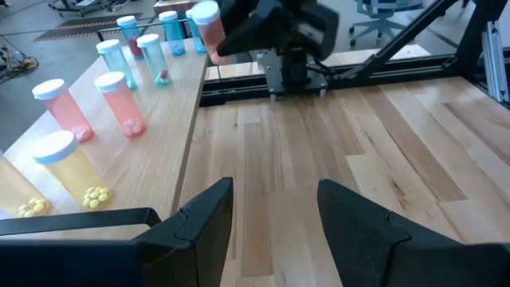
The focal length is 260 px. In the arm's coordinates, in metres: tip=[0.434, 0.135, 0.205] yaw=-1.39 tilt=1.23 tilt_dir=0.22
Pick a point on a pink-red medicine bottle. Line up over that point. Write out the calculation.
Pink-red medicine bottle: pixel (50, 92)
Spot straight below the gripper: below the picture
Gap right in the picture: about -0.197 m
Gap up in the picture: about 0.135 m
Picture right, in the arm's axes = (cos(yaw), sin(yaw)) = (cos(-1.39), sin(-1.39)) = (0.180, -0.984)
Picture up, in the arm's axes = (-sin(yaw), cos(yaw)) = (0.984, 0.180)
Move = gap right * picture right + gap up * picture up = -0.197 * (0.180, -0.984) + 0.135 * (0.984, 0.180) = (0.097, 0.218) m
New position = tip + move = (0.434, 0.135) + (0.097, 0.218) = (0.531, 0.353) m
Length of the move = sqrt(0.097^2 + 0.218^2) = 0.239 m
Lined up to begin with (within 0.02 m)? 0.239 >= 0.02, so no
